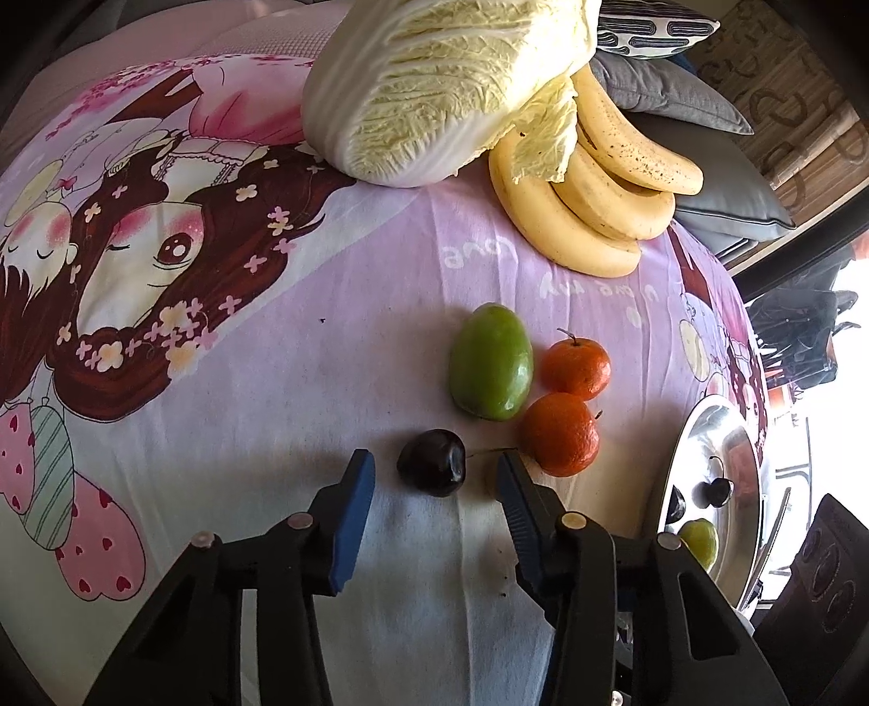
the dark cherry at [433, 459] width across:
2.6cm
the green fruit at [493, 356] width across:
3.6cm
